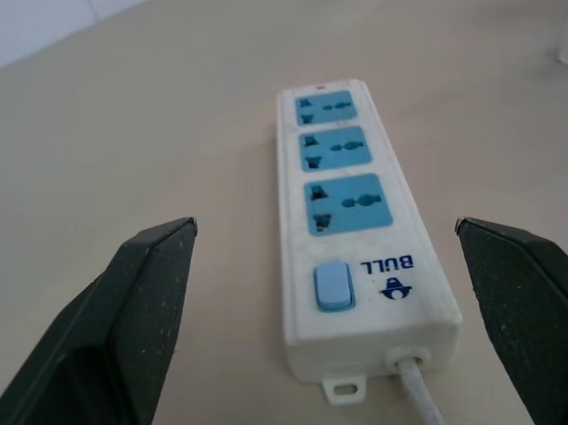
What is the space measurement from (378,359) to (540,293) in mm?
81

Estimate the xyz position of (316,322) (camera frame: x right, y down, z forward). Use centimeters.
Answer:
(1.1, 3.7, 13.4)

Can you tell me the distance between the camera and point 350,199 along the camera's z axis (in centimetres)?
17.4

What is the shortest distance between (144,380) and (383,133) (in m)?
0.170

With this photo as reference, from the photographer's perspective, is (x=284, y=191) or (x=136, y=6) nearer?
(x=284, y=191)

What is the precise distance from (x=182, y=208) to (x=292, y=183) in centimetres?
8.0

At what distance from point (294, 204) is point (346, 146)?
49 mm

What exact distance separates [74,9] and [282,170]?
482mm

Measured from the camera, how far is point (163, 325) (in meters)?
0.079

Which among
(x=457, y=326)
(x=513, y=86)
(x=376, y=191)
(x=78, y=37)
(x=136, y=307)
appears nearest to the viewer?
(x=136, y=307)

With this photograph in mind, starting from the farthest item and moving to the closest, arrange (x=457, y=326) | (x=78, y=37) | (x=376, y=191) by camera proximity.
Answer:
1. (x=78, y=37)
2. (x=376, y=191)
3. (x=457, y=326)

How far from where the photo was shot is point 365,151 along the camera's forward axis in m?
0.195

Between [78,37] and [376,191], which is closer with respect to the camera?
[376,191]

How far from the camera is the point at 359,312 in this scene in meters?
0.133

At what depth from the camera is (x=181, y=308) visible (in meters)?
0.092

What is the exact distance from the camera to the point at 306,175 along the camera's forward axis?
18.9 centimetres

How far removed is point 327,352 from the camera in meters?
0.137

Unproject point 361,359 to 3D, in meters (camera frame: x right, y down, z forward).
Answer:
(0.027, 0.051, 0.140)

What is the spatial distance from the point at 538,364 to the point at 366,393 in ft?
0.271

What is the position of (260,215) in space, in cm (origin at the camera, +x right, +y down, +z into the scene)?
(-1.3, 0.1, 22.1)

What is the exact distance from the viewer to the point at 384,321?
129mm

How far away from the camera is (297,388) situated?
149mm

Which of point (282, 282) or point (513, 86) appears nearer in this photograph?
point (282, 282)
